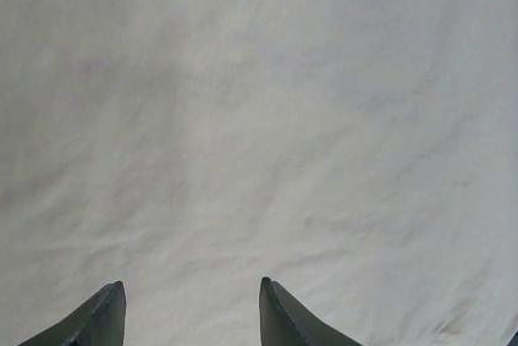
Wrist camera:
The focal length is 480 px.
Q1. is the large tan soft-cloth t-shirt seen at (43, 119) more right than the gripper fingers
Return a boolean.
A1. false

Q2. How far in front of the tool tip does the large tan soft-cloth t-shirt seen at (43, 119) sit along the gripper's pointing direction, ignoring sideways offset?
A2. 0.108 m

